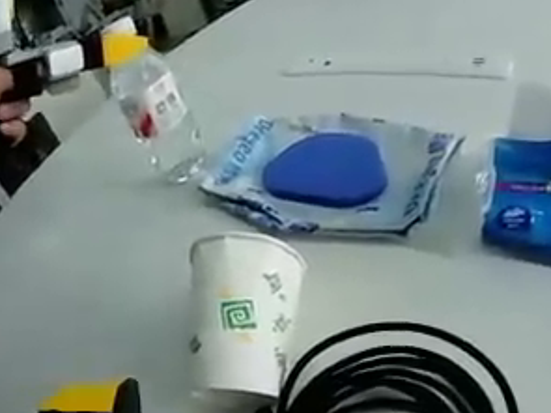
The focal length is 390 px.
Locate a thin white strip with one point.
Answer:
(396, 68)

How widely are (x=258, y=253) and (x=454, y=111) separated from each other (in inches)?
10.08

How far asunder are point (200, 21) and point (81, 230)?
4081 millimetres

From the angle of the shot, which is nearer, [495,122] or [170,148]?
[495,122]

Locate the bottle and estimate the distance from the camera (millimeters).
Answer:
(154, 113), 354 millimeters

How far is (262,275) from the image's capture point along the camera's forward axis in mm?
209

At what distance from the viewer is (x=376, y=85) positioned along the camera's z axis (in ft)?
1.42

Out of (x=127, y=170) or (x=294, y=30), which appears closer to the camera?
(x=127, y=170)

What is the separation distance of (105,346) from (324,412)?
7.77 inches

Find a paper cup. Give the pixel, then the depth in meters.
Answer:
[243, 314], 0.196 meters

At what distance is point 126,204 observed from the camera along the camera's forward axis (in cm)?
43.8

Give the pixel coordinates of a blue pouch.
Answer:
(325, 169)

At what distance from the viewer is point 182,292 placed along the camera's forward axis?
0.30 m

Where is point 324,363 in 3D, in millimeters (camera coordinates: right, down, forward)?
(27, 93, 221)

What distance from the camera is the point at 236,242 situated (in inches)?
8.52

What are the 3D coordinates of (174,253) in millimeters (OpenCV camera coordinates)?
(-90, 41, 342)

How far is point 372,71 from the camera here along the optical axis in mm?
461

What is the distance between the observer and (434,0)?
607 millimetres

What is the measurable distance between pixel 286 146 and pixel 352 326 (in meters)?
0.20

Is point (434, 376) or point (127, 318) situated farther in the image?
point (127, 318)

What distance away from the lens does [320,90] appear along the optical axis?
46.6cm
